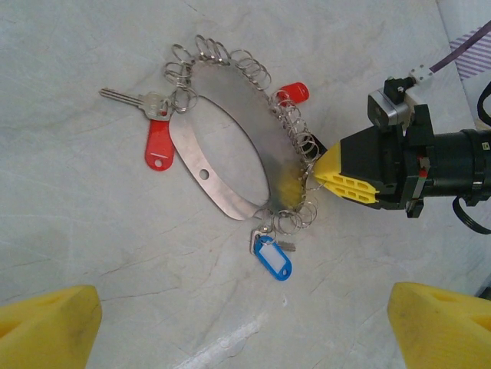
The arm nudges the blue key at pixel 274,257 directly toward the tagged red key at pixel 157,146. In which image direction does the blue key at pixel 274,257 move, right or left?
Left.

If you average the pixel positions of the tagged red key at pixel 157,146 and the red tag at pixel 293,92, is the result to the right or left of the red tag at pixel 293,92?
Left.

